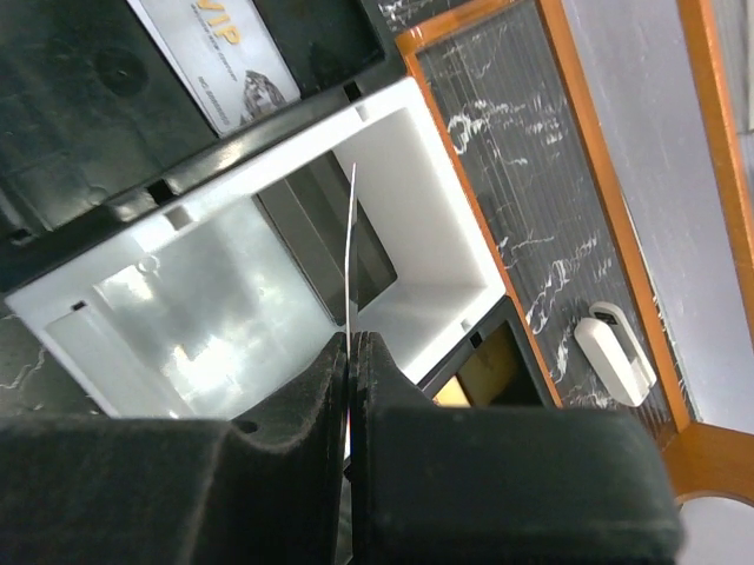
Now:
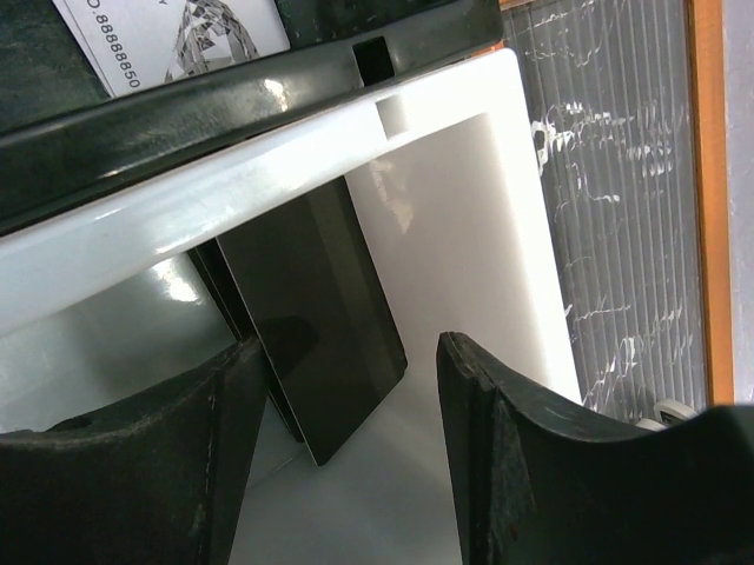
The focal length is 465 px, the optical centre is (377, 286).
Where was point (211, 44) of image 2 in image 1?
[260, 97]
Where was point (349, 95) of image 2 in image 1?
[344, 106]
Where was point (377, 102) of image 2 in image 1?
[356, 108]
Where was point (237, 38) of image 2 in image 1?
[272, 92]
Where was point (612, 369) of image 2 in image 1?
[549, 284]
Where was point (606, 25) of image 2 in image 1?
[491, 49]
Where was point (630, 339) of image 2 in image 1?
[559, 262]
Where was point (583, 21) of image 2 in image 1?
[475, 49]
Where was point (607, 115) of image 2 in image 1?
[505, 106]
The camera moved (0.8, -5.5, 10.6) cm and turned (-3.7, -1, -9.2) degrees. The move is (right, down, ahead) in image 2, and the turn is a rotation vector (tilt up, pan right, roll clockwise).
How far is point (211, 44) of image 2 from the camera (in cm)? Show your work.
In image 1: (260, 97)
Lens distortion: small
Without the rotation = (260, 97) rotated by (3.7, 1, 9.2) degrees = (300, 46)
Disparity in x = 300 − 211 = 89 px
Pixels from centre = 300 − 377 = -77 px
Depth = (focal length × move right − pixels from centre × move ahead) / disparity = (465 × 0.8 − (-77) × 10.6) / 89 = (372 − (-816.2)) / 89 = 1188.2 / 89 = 13.4 cm
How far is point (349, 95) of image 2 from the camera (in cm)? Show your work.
In image 1: (344, 106)
Lens distortion: small
Without the rotation = (344, 106) rotated by (3.7, 1, 9.2) degrees = (384, 68)
Disparity in x = 384 − 349 = 35 px
Pixels from centre = 384 − 377 = 7 px
Depth = (focal length × move right − pixels from centre × move ahead) / disparity = (465 × 0.8 − 7 × 10.6) / 35 = (372 − 74.2) / 35 = 297.8 / 35 = 8.5 cm
